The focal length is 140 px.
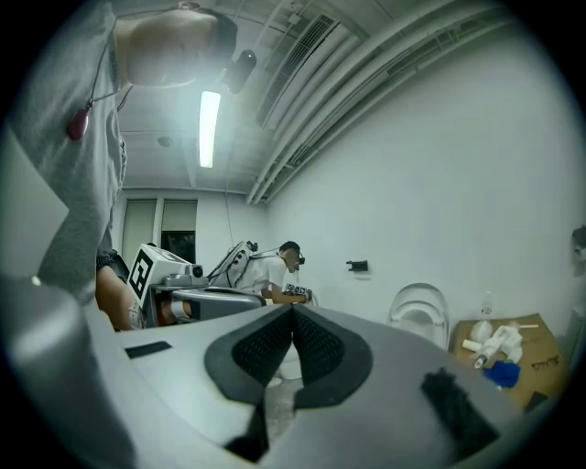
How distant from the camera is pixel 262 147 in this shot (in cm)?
190.5

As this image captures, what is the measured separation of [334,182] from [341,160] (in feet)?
0.832

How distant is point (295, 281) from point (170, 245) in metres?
2.442

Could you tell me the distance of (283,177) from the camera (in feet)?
7.779

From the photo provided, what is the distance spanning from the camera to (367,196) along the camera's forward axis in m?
1.131

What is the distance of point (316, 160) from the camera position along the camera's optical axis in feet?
5.649

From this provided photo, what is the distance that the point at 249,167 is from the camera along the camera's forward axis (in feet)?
7.486

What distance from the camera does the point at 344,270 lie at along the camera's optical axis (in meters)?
1.334

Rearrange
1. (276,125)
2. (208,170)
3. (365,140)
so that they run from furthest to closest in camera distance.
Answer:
(208,170) > (276,125) > (365,140)

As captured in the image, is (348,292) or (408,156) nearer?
(408,156)

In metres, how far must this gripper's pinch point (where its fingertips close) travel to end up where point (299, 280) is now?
2.004

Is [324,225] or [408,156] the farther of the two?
[324,225]

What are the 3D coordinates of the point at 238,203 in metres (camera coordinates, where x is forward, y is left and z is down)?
(2.878, 1.272, -0.642)

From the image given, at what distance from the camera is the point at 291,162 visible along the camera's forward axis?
1.964 m

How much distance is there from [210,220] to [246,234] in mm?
809

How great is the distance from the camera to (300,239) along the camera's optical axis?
6.588 ft

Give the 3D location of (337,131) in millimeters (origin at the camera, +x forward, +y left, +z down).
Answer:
(1275, -447, -1106)

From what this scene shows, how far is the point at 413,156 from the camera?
76.8 centimetres

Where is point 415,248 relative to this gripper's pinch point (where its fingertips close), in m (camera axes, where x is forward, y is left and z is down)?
(0.688, -0.845, 0.058)

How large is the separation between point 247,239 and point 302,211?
1.443 m

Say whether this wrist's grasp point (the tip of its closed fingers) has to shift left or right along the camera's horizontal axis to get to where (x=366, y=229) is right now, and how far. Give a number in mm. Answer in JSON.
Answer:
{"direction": "right", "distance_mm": 628}

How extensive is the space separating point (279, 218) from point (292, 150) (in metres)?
1.285

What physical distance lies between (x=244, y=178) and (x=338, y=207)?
2.055 m

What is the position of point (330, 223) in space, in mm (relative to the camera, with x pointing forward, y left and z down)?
(1508, -386, -110)

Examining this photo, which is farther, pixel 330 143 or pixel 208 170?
pixel 208 170

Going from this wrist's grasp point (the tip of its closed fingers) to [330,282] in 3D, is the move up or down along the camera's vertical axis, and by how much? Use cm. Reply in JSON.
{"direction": "down", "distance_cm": 51.1}

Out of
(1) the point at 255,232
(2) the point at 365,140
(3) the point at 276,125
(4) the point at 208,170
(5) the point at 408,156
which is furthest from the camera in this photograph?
(1) the point at 255,232
